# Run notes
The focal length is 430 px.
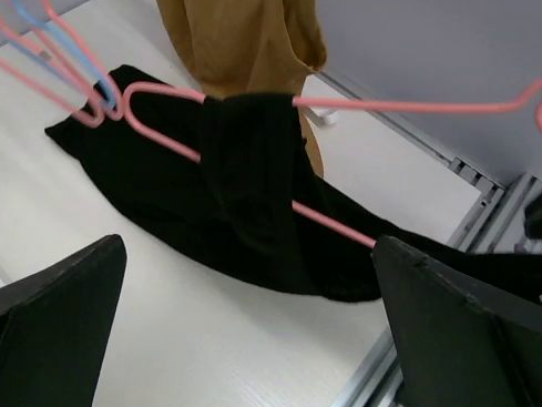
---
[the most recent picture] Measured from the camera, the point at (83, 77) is 645 millimetres away.
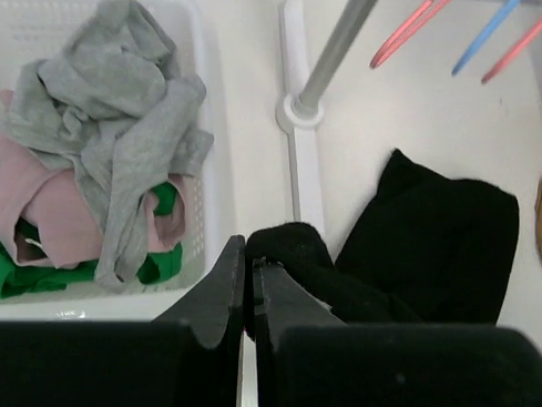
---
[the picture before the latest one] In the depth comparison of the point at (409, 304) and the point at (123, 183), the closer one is the point at (409, 304).
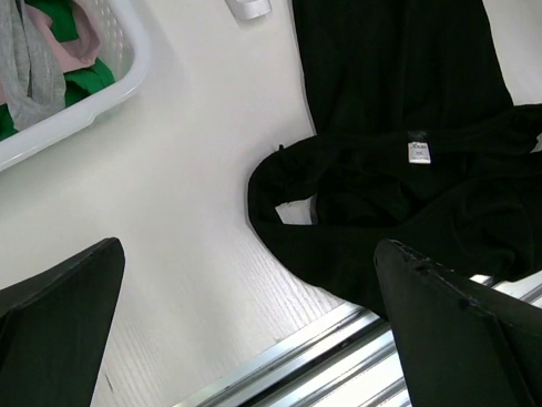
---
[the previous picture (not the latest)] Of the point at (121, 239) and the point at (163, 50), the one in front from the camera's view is the point at (121, 239).
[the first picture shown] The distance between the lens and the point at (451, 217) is 622 millimetres.
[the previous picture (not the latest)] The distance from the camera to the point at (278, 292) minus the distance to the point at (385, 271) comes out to -415 millimetres.
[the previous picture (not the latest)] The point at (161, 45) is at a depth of 469 millimetres.
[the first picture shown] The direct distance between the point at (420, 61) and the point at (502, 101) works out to 132 millimetres.
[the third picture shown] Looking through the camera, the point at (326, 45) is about 417 millimetres away.
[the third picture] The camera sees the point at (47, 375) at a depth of 94 millimetres.
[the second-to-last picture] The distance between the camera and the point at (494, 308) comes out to 520 millimetres.
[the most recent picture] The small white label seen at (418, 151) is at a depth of 385 millimetres.
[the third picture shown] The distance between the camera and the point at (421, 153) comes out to 386 millimetres.
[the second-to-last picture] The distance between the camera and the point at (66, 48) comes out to 367 millimetres.
